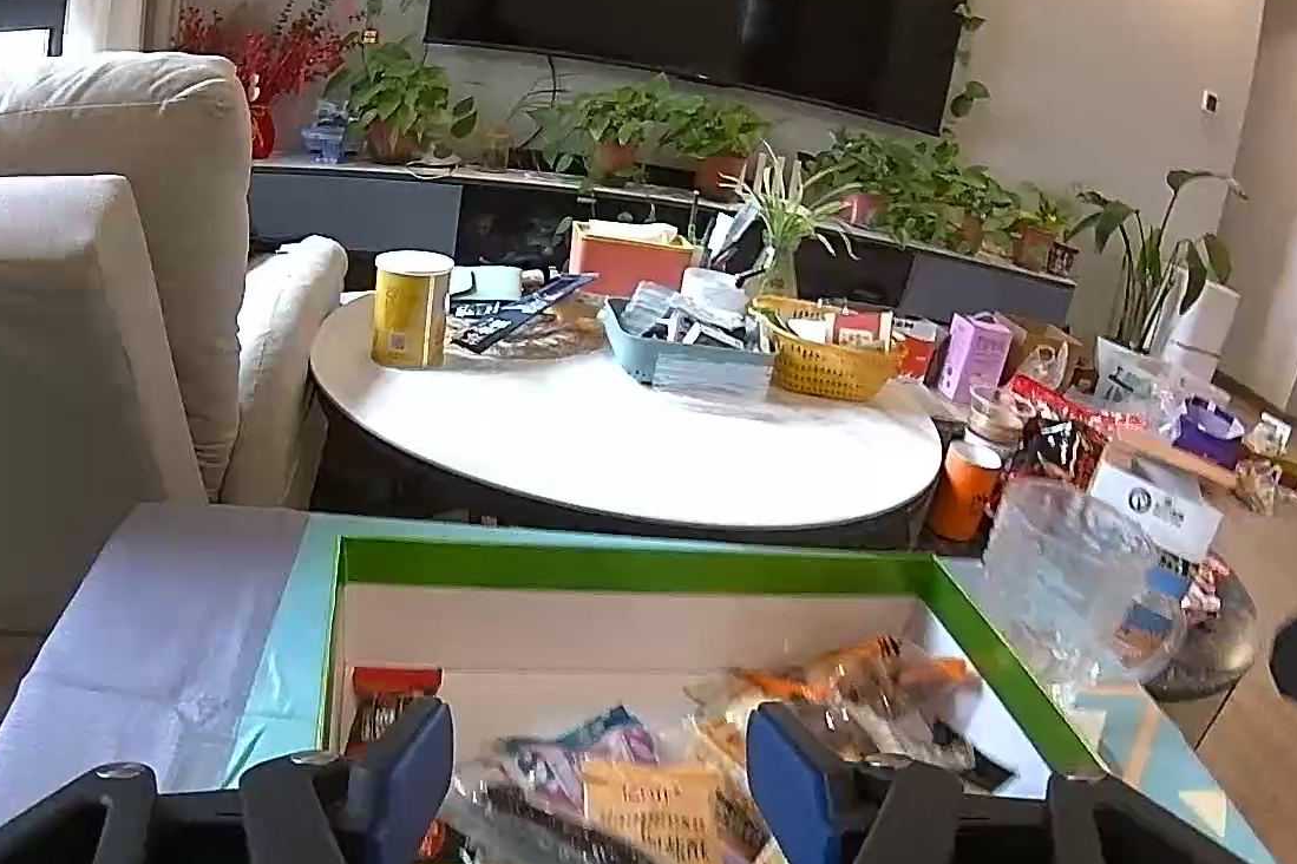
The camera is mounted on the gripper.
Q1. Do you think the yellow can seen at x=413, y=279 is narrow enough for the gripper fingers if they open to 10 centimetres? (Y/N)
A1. Y.

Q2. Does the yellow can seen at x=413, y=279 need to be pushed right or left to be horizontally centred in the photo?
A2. right

